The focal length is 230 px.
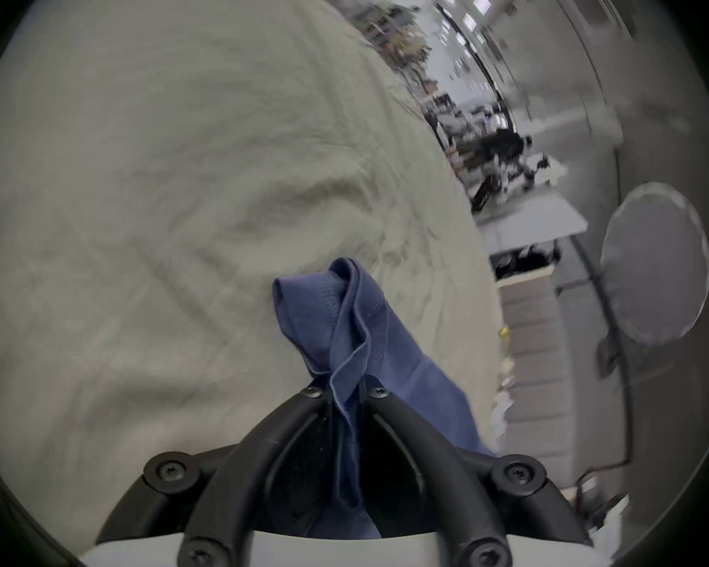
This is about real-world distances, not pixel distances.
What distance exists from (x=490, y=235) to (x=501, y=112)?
7.080 feet

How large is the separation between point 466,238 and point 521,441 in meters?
0.868

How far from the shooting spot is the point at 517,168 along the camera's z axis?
208.5cm

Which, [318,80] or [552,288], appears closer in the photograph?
[318,80]

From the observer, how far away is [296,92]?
13.5 centimetres

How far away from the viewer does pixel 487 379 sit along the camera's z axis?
531mm

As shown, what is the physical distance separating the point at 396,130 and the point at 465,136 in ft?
13.332

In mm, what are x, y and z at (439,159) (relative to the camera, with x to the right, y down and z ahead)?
(248, -356, 590)

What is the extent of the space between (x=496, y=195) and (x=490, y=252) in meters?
0.724

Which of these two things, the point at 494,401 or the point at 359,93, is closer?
the point at 359,93

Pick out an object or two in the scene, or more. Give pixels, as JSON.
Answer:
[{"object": "shirt", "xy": [335, 321]}]

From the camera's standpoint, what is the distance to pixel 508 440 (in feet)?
2.289

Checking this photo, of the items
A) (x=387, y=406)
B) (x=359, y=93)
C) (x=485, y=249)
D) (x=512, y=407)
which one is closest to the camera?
(x=387, y=406)

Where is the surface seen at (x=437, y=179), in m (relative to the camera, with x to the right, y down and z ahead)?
(0.187, -0.230, 0.469)

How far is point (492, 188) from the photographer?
2302mm

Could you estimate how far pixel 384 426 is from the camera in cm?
6.9

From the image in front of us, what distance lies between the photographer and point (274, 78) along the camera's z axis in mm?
118

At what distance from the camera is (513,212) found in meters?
2.990
